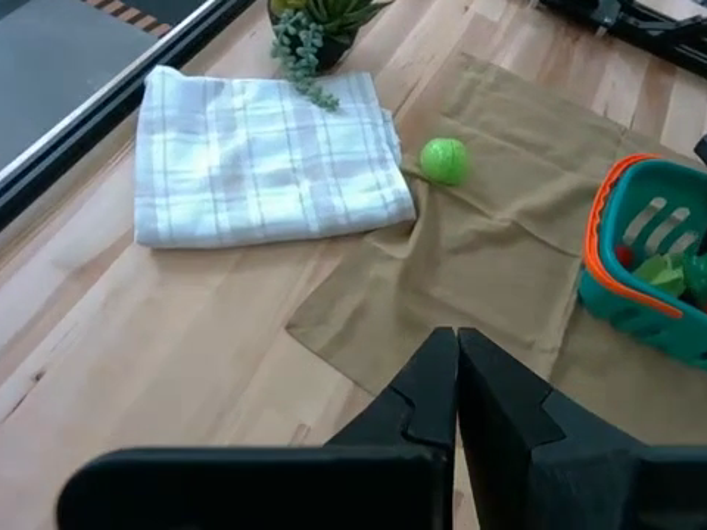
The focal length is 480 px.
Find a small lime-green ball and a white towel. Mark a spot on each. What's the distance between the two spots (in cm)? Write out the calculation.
Small lime-green ball: at (444, 156), depth ≈ 48.9 cm
White towel: at (264, 170), depth ≈ 46.1 cm
Difference across the image ≈ 17.6 cm
Depth difference = 48.9 - 46.1 = 2.8 cm
Straight-line distance = sqrt(difference across the image^2 + depth difference^2) = sqrt(17.6^2 + 2.8^2) = 17.8 cm
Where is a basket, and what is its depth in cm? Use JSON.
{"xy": [660, 190], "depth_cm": 47.7}
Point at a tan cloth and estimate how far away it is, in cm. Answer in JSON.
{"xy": [480, 270], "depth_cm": 47.8}
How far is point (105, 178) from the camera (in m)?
0.448
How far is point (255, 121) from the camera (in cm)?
48.3
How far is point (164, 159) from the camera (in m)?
0.438
